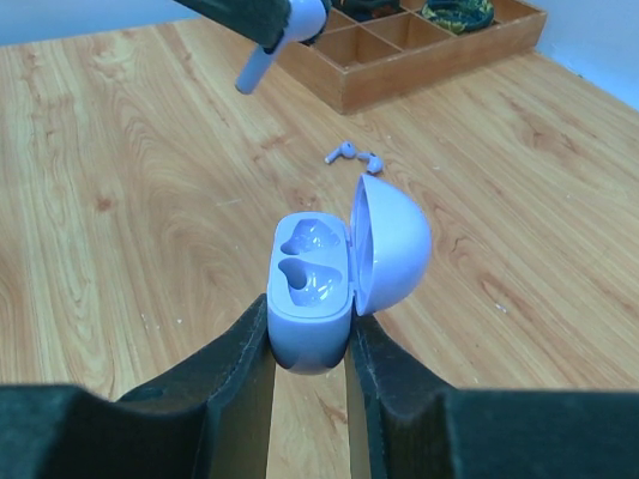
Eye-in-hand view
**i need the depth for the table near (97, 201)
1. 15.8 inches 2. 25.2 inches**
1. 15.8 inches

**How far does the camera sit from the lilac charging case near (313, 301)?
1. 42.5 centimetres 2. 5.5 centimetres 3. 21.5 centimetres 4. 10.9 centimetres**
4. 10.9 centimetres

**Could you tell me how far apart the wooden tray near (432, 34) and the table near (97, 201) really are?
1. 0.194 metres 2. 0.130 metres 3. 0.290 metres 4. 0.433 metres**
4. 0.433 metres

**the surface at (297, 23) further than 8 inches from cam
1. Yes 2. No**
2. No

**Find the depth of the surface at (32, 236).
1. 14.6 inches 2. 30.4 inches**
1. 14.6 inches

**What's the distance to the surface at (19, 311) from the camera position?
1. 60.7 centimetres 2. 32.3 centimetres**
2. 32.3 centimetres

